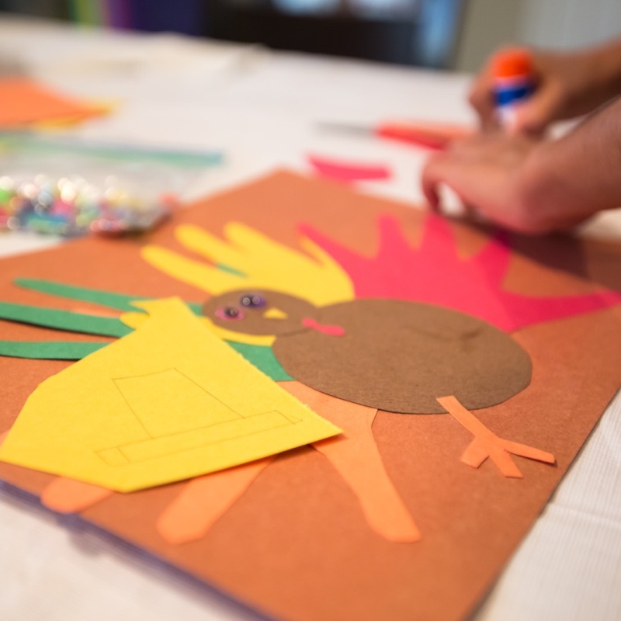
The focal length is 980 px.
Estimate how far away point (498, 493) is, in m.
0.319
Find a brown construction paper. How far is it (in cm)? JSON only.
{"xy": [405, 356], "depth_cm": 38.1}
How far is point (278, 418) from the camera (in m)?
0.337
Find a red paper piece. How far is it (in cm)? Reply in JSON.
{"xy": [452, 278], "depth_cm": 45.5}
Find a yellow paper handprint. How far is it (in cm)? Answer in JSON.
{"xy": [253, 265], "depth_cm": 45.2}
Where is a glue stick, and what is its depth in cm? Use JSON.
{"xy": [511, 84], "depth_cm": 60.0}
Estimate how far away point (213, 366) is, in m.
0.361
